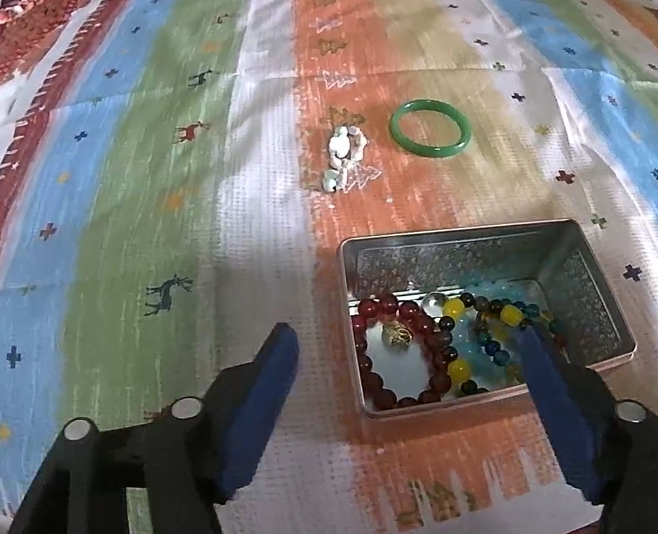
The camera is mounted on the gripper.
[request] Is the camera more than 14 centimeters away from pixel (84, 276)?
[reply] yes
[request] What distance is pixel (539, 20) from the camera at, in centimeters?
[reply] 48 centimeters
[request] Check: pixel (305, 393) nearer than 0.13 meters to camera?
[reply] no
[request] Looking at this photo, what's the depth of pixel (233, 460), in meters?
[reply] 0.08 meters
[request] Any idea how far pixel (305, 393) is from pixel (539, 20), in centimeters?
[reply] 61 centimeters
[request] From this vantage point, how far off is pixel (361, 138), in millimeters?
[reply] 333 millimeters
